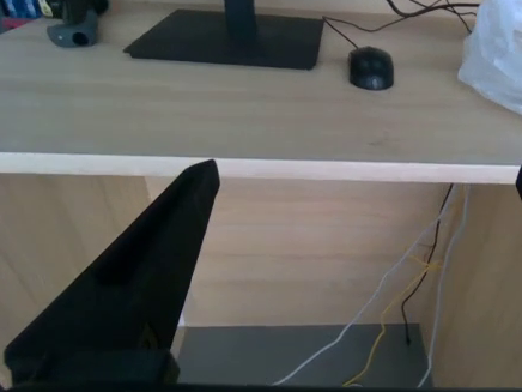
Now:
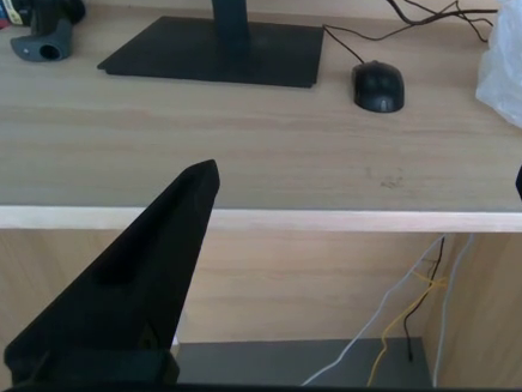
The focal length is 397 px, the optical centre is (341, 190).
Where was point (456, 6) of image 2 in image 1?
[446, 0]
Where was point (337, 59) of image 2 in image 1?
[335, 46]
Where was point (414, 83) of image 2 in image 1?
[404, 66]
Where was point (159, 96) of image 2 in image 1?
[178, 75]
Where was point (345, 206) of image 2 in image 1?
[338, 159]
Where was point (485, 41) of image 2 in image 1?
[471, 31]
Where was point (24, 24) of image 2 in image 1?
[55, 16]
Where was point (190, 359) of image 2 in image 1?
[195, 343]
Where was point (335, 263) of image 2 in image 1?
[335, 247]
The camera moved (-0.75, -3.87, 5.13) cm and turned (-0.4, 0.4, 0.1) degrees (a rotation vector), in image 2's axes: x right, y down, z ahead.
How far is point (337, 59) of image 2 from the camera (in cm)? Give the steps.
In image 1: (335, 46)
Lens distortion: small
Corrected for the turn = (335, 46) rotated by (0.4, -0.4, -0.1) degrees = (332, 43)
Disparity in y = 43 - 59 = -16 px
Pixels from centre = 43 - 190 = -147 px
Depth = (focal length * move down - pixels from centre * move ahead) / disparity = (397 * (-3.87) - (-147) * 5.13) / (-16) = (-1536.39 - (-754.11)) / (-16) = -782.28 / (-16) = 48.9 cm
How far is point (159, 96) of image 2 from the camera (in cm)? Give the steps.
In image 1: (178, 75)
Lens distortion: small
Corrected for the turn = (178, 75) rotated by (0.4, -0.4, -0.1) degrees = (174, 72)
Disparity in y = 72 - 96 = -24 px
Pixels from centre = 72 - 190 = -118 px
Depth = (focal length * move down - pixels from centre * move ahead) / disparity = (397 * (-3.87) - (-118) * 5.13) / (-24) = (-1536.39 - (-605.34)) / (-24) = -931.05 / (-24) = 38.8 cm
